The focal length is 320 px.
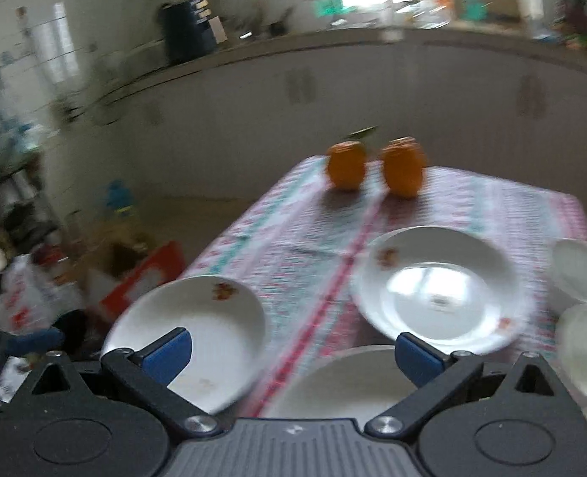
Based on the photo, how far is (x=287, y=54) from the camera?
1.02 meters

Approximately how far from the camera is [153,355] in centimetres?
9.6

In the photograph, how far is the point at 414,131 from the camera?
100.6 cm

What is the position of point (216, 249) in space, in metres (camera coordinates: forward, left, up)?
(0.470, 0.117, -0.016)

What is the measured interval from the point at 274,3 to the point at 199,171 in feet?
3.27

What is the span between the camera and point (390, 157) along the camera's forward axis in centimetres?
44.7

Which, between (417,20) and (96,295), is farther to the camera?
(417,20)

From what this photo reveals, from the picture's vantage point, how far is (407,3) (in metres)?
1.09

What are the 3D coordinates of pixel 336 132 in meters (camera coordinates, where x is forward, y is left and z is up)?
(1.140, -0.162, 0.401)

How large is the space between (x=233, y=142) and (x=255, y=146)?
113 mm

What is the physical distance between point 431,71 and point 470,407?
1077 millimetres

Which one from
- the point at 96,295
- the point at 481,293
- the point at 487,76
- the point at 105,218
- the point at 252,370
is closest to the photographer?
the point at 252,370

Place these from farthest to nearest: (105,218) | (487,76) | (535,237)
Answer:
(105,218), (487,76), (535,237)

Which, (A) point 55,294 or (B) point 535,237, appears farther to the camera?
(A) point 55,294

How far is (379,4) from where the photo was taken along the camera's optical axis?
1196 mm

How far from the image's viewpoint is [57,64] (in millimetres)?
1205

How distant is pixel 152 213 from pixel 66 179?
0.60 m

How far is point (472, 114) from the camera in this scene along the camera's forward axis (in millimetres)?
876

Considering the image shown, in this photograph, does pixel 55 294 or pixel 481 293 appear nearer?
pixel 481 293

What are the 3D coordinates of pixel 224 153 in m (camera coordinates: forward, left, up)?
(1.411, 0.318, 0.398)

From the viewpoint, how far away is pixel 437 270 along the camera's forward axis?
0.34m

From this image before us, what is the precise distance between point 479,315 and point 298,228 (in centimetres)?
28.9

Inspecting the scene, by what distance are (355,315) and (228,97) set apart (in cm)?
118.7
